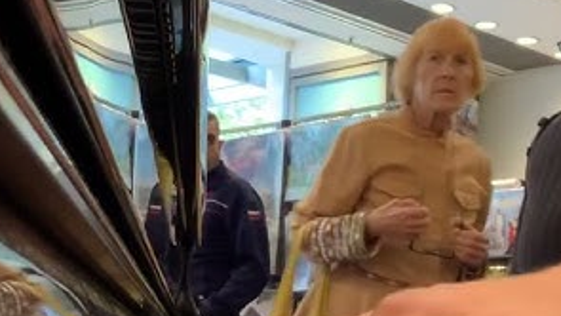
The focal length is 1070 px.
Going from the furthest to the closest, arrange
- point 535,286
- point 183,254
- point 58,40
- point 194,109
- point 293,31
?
point 293,31 > point 183,254 > point 194,109 > point 535,286 > point 58,40

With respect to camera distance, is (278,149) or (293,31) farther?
(293,31)

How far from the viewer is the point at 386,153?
2.08m

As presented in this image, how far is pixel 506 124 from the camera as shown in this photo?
793 cm

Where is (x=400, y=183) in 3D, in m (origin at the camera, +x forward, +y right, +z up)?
(2.07, 0.23, -0.05)

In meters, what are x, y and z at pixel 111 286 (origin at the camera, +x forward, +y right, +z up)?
(0.85, -0.13, -0.10)

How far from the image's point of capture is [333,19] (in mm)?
6890

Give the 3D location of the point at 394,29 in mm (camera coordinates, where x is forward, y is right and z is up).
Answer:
(7063, 749, 843)

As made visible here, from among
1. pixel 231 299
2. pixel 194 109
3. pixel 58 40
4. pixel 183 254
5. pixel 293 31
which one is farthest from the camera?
pixel 293 31

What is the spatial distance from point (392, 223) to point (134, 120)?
1043mm

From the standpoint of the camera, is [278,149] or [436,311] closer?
[436,311]

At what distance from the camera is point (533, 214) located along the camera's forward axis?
2321mm

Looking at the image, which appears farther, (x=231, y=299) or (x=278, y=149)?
(x=278, y=149)

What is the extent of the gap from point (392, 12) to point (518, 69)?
159 centimetres

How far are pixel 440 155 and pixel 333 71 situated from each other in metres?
5.87

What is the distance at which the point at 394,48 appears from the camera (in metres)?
7.48

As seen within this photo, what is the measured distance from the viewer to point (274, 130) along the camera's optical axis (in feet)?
19.9

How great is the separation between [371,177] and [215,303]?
1067 mm

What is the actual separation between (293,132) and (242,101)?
8.48 feet

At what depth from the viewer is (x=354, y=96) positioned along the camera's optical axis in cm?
787

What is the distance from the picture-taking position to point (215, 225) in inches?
122

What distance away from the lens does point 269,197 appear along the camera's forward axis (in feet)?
19.9

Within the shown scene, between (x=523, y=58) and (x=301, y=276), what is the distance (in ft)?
10.1
